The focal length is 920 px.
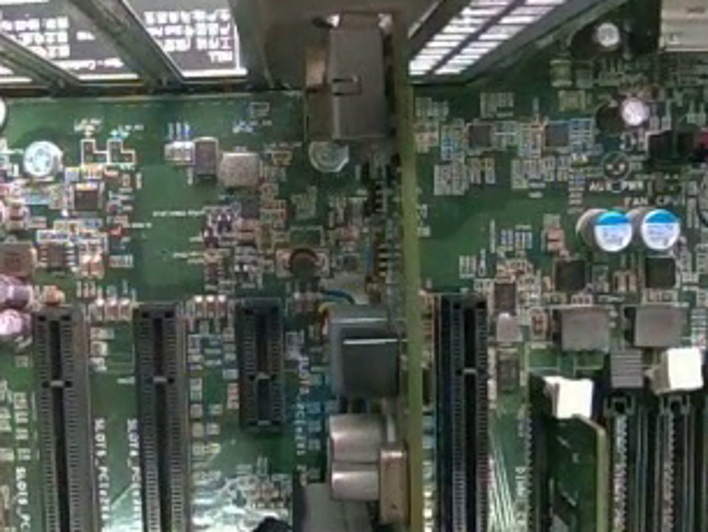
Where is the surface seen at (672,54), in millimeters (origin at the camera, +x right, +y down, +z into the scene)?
(64, -43, 189)

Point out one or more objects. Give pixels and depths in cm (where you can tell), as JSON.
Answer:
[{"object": "gpu", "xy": [409, 405]}, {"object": "green motherboard", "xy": [175, 170], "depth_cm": 18.4}]

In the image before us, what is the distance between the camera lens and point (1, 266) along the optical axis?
7.13 inches

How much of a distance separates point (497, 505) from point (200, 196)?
90 millimetres

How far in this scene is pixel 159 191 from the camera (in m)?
0.184

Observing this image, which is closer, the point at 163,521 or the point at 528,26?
the point at 528,26

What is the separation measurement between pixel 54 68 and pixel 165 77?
2.3 cm

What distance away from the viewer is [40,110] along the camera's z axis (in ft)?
0.593

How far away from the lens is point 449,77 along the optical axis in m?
0.178

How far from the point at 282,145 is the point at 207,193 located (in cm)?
1.8

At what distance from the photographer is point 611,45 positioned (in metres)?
0.179

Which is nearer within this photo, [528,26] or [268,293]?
[528,26]

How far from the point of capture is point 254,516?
7.47 inches

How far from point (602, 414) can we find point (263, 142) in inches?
3.38

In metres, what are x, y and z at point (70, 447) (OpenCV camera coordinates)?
(-0.058, 0.037, 0.184)

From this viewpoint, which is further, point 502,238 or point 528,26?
point 502,238

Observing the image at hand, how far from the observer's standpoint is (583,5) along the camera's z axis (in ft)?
0.375

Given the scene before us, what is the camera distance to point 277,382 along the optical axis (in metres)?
0.185
